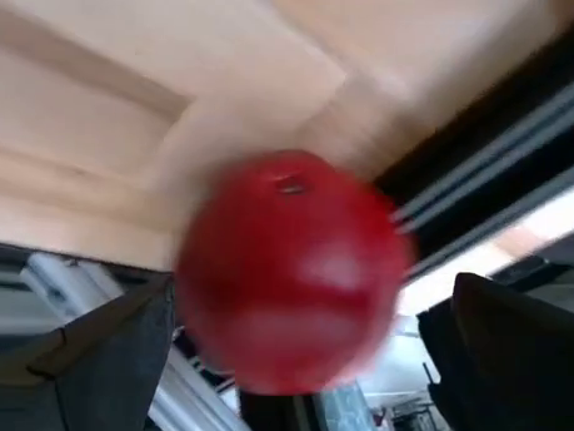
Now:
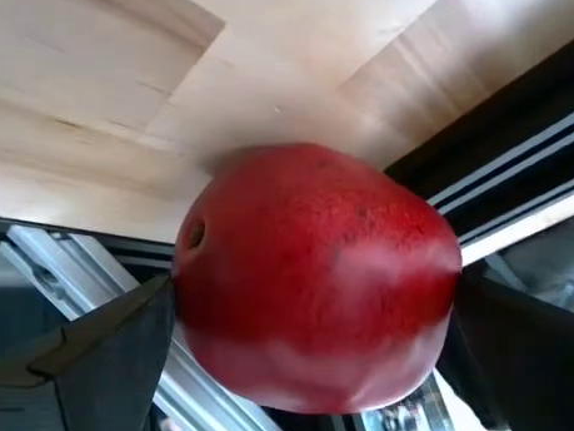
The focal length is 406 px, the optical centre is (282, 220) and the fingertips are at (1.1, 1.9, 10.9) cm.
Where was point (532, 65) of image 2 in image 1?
[443, 122]
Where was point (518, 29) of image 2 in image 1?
[423, 97]
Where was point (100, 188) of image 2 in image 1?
[104, 220]
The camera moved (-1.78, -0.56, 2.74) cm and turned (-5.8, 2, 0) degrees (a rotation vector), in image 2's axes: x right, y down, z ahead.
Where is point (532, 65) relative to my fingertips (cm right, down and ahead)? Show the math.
Match in image 1: (443, 122)
Lens distortion: small
With the camera's turn undone = (443, 122) rotated by (5.8, -2, 0) degrees = (431, 79)
Shift in x = 431 - 532 = -101 px
Pixels from centre = 431 - 282 = 149 px
Depth = (focal length * move right - pixels from centre * move ahead) / shift = (406 * (-1.78) - 149 * 2.74) / (-101) = (-722.68 - 408.26) / (-101) = -1130.94 / (-101) = 11.2 cm
Right of the camera = (x - centre x) * depth / focal length = (532 - 282) * 11.2 / 406 = 6.9 cm
Down from the camera = (y - centre y) * depth / focal length = (65 - 220) * 11.2 / 406 = -4.3 cm
Offset = (right, down, depth) - fingertips = (6.9, -4.3, 11.2) - (1.1, 1.9, 10.9) = (5.8, -6.2, 0.3) cm
Is that point where the fingertips would close? no
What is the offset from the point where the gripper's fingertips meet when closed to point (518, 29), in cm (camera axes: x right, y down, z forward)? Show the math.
Match in image 1: (423, 97)
Lens distortion: small
With the camera's turn undone = (423, 97) rotated by (5.8, -2, 0) degrees = (412, 52)
Shift in x = 412 - 518 = -106 px
Pixels from centre = 412 - 282 = 130 px
Depth = (focal length * move right - pixels from centre * move ahead) / shift = (406 * (-1.78) - 130 * 2.74) / (-106) = (-722.68 - 356.2) / (-106) = -1078.88 / (-106) = 10.2 cm
Right of the camera = (x - centre x) * depth / focal length = (518 - 282) * 10.2 / 406 = 5.9 cm
Down from the camera = (y - centre y) * depth / focal length = (29 - 220) * 10.2 / 406 = -4.8 cm
Offset = (right, down, depth) - fingertips = (5.9, -4.8, 10.2) - (1.1, 1.9, 10.9) = (4.8, -6.7, -0.7) cm
Is that point where the fingertips would close? no
